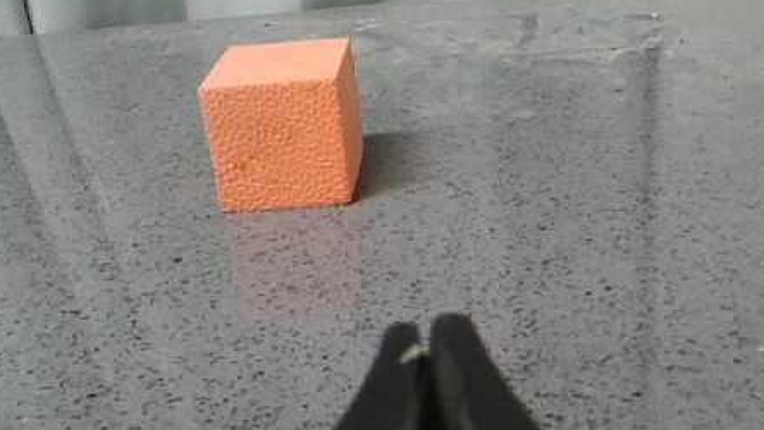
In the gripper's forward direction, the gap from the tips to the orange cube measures 245 mm.
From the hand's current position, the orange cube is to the left.
